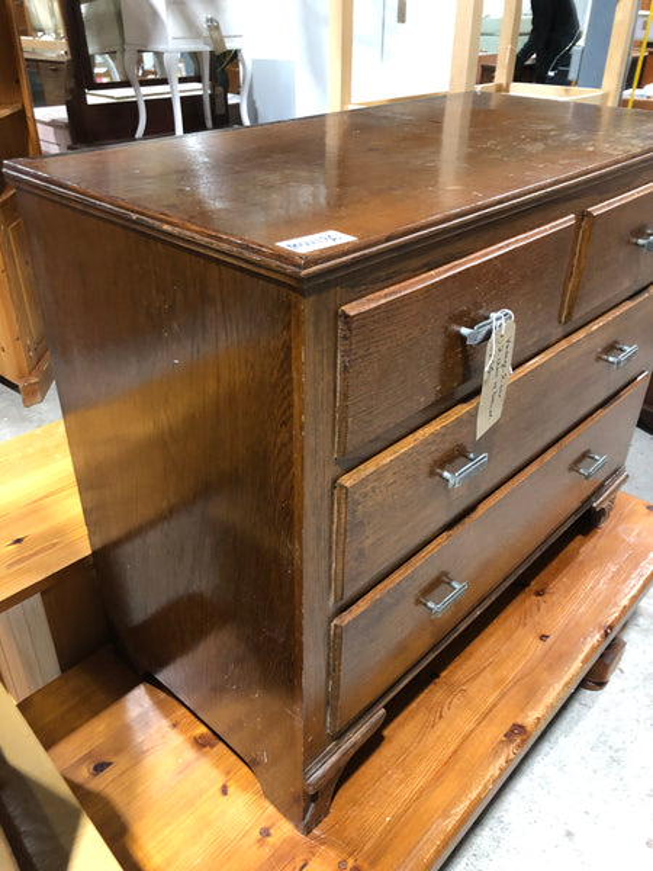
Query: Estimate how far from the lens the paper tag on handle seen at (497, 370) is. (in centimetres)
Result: 119.6 cm
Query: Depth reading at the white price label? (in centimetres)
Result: 94.9 cm
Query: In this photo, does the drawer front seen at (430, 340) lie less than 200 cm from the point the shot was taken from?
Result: Yes
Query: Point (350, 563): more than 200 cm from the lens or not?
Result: No
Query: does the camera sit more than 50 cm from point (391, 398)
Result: Yes
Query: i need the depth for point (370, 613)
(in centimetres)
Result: 119.3 cm
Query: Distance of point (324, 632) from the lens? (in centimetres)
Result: 114.4 cm
